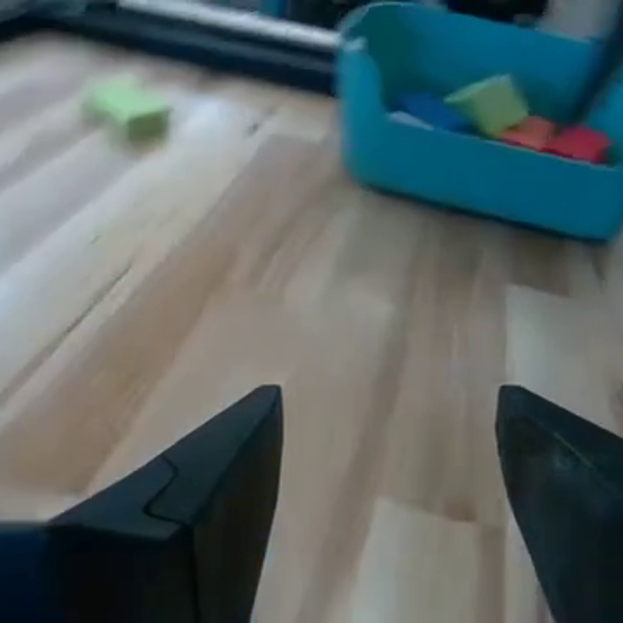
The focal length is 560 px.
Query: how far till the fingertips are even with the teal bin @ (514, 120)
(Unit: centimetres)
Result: 29.6
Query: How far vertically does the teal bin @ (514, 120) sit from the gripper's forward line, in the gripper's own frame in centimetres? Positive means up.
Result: 5.1
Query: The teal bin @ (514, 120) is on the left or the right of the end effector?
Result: right
